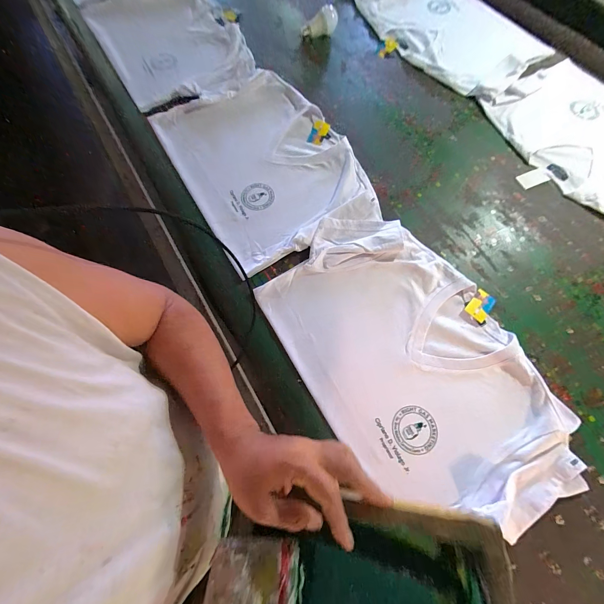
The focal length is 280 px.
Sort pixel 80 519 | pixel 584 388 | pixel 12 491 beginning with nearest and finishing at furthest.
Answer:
1. pixel 12 491
2. pixel 80 519
3. pixel 584 388

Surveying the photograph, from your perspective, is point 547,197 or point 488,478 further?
point 547,197

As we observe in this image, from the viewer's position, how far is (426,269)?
55.6 cm

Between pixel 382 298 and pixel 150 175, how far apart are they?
0.622 metres

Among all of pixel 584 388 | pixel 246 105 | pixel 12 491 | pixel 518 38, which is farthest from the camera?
pixel 518 38

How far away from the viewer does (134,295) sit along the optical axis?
34.5 centimetres

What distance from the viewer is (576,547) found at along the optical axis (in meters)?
0.410

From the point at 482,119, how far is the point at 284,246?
61.4 centimetres

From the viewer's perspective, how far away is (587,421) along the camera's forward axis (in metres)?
0.469

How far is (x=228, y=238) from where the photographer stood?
582 mm

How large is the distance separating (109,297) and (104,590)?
0.849 feet

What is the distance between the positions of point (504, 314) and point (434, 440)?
273 millimetres

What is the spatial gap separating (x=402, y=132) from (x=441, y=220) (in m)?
0.266

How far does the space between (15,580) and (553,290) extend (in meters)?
0.794

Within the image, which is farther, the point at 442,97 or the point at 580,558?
the point at 442,97

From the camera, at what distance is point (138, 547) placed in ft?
0.845

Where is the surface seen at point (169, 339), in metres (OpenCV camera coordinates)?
(-0.170, 0.049, 0.361)

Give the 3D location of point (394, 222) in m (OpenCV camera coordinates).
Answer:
(0.194, -0.167, 0.589)

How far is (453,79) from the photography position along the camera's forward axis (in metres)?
0.732

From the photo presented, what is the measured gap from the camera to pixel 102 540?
0.231 metres

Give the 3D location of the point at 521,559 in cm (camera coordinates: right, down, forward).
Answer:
(31.8, 37.5, 40.7)

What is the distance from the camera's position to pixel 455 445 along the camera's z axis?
1.499 feet

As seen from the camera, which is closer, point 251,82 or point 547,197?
point 547,197
